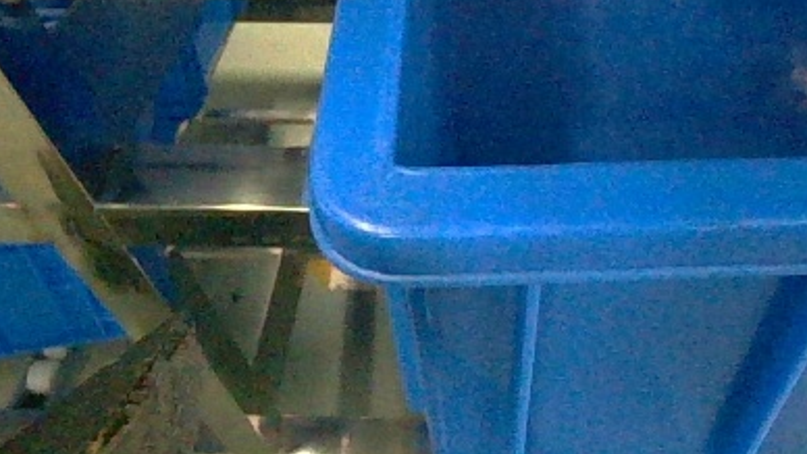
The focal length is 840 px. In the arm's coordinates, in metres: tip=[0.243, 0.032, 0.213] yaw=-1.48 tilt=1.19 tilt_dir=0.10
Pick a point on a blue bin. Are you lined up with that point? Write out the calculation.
Blue bin: at (627, 203)
Going straight down, the gripper lands: below the picture
Error right in the picture ≈ 0.017 m
Error up in the picture ≈ 0.048 m
Picture right, in the arm's axes = (cos(yaw), sin(yaw)) = (cos(-1.48), sin(-1.48)) = (0.091, -0.996)
Picture up, in the arm's axes = (-sin(yaw), cos(yaw)) = (0.996, 0.091)
Move = error right × picture right + error up × picture up = 0.017 × (0.091, -0.996) + 0.048 × (0.996, 0.091) = (0.049, -0.013) m
Goal = tip + move = (0.243, 0.032) + (0.049, -0.013) = (0.292, 0.019) m
Length of the move = √(0.049² + (-0.013)²) = 0.051 m
Lined up (within 0.02 m)? 0.051 ≥ 0.02, so no
